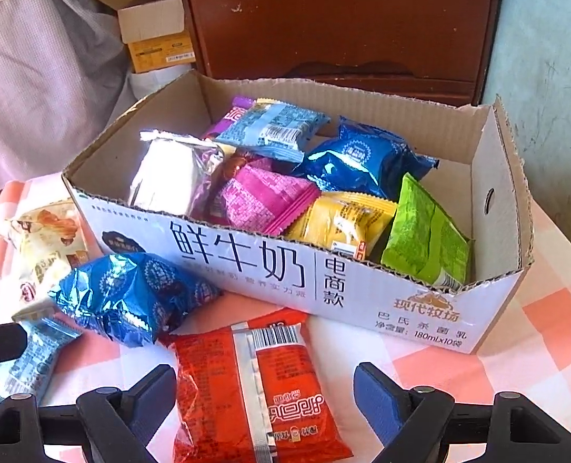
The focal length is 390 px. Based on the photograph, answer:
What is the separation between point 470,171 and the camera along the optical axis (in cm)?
32.3

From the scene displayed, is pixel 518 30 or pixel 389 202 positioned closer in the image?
pixel 389 202

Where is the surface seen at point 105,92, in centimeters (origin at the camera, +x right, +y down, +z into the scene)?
(-32.2, -26.3, 63.4)

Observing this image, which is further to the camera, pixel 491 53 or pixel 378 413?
pixel 491 53

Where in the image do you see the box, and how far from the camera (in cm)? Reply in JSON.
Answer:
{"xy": [318, 276], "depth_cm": 20.8}

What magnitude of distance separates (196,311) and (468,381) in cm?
18.0

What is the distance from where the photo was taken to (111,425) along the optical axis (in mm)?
68

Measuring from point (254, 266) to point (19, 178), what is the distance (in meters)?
0.61

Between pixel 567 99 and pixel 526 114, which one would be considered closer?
pixel 567 99

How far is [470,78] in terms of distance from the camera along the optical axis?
1.788ft

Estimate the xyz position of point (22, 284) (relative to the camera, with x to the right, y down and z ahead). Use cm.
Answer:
(-19.5, 3.5, 24.3)

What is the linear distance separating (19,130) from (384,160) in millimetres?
636

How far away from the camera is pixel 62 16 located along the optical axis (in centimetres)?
50.1

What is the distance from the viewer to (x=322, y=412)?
17.8 cm

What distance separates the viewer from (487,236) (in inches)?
9.19

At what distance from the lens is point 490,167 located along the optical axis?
263 mm

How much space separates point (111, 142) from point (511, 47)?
0.53 m

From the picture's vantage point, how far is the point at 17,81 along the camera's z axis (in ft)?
1.69
